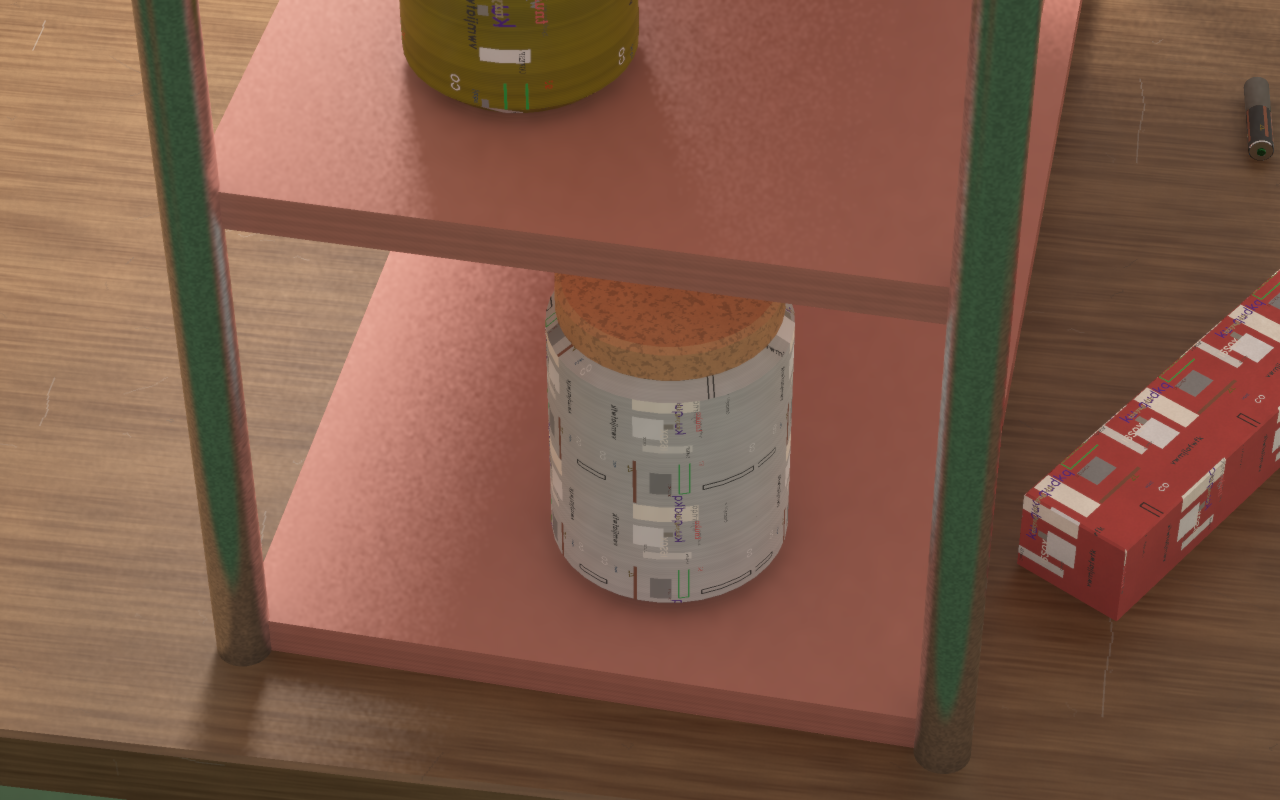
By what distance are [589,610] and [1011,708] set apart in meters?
0.150

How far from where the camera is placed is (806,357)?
4.136 feet

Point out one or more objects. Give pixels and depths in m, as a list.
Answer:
- battery (1258, 118): 1.374 m

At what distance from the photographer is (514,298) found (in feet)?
4.220

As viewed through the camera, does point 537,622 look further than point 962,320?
Yes

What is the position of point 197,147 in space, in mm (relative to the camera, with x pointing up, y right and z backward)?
(77, -134, -1011)

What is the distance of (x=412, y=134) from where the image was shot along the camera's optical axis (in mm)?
1051

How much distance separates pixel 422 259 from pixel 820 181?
1.004 feet

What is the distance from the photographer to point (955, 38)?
42.79 inches

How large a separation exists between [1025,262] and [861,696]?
0.240 metres

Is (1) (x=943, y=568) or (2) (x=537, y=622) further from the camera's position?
(2) (x=537, y=622)

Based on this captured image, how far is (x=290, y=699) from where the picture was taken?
1.154 m

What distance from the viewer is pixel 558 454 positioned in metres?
1.144

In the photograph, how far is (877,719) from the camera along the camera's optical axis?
1130 millimetres

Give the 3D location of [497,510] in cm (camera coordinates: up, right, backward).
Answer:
(-4.0, -5.1, -120.1)

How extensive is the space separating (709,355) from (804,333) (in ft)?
0.618

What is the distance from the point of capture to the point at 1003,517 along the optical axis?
3.996 feet

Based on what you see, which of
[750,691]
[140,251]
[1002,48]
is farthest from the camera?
[140,251]
